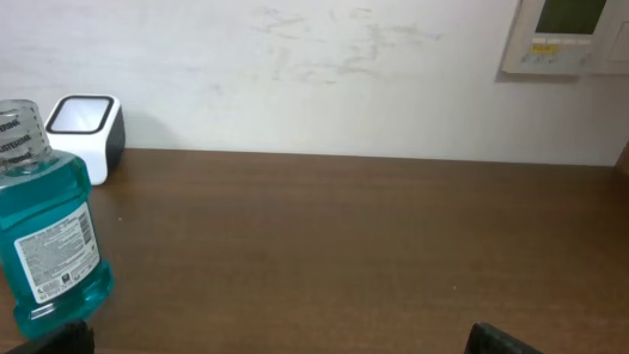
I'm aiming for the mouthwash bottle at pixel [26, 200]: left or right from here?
left

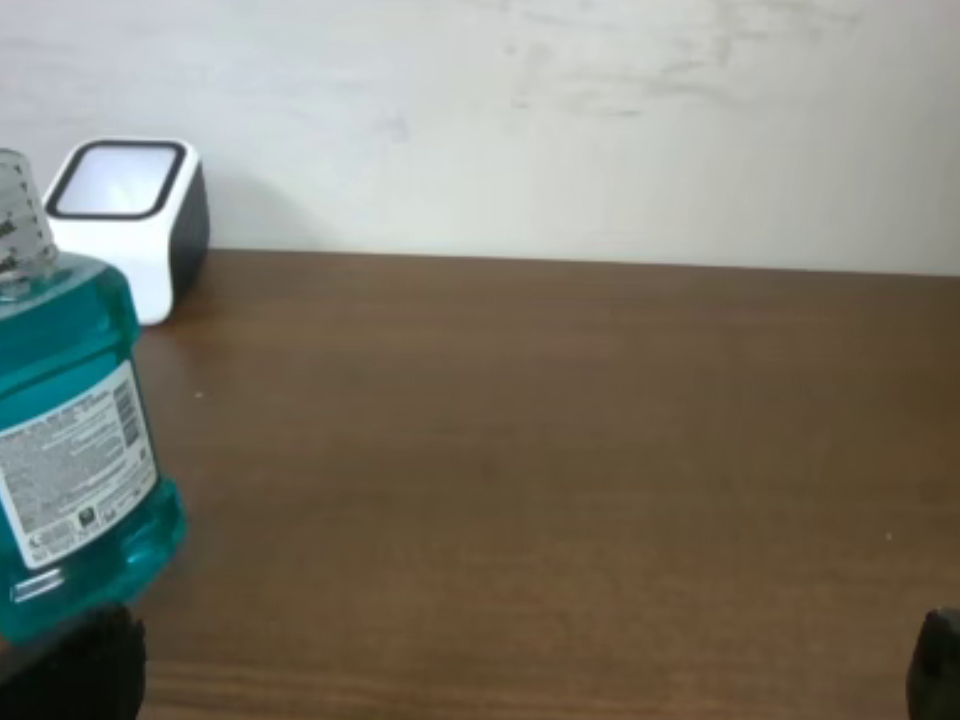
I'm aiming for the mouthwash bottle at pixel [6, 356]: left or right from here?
left

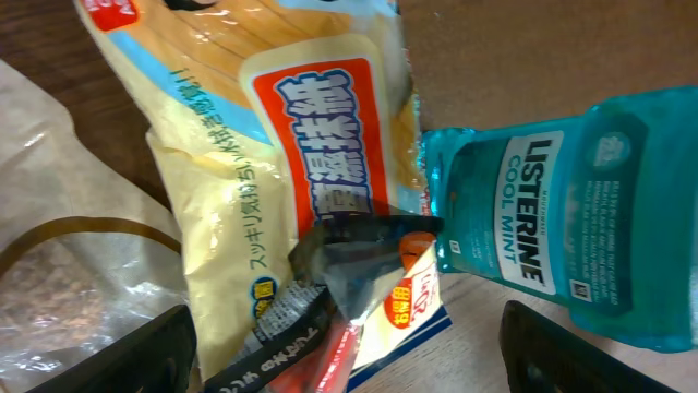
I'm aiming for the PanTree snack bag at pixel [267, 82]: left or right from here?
left

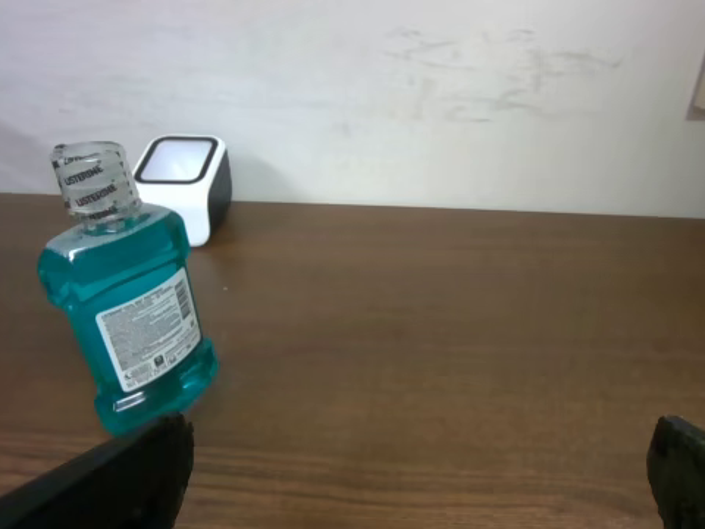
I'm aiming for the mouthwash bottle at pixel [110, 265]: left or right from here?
left

